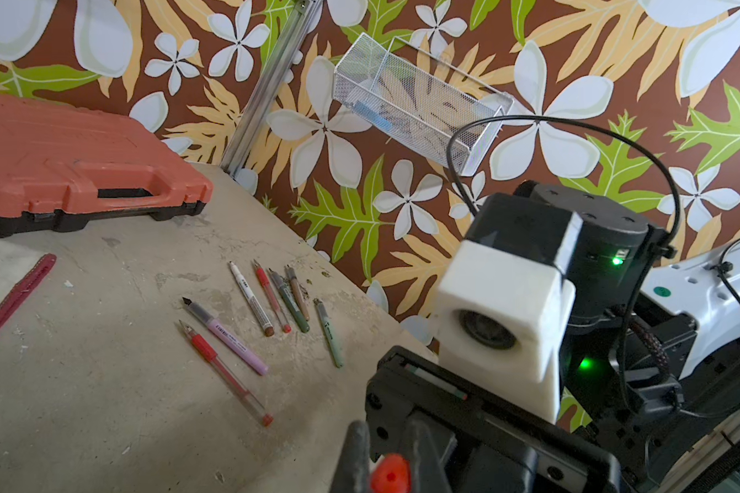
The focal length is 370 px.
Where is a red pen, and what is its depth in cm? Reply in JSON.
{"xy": [261, 275], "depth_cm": 53.6}
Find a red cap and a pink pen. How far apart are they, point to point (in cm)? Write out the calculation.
Red cap: pixel (389, 482), depth ≈ 7.3 cm
Pink pen: pixel (195, 307), depth ≈ 41.0 cm
Gap across the image ≈ 21.4 cm
Depth gap = 41.0 - 7.3 = 33.7 cm
Straight-line distance = sqrt(gap across the image^2 + depth gap^2) = sqrt(21.4^2 + 33.7^2) = 39.9 cm
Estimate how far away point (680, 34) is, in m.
0.562
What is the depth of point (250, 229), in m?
0.639
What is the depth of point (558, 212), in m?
0.116
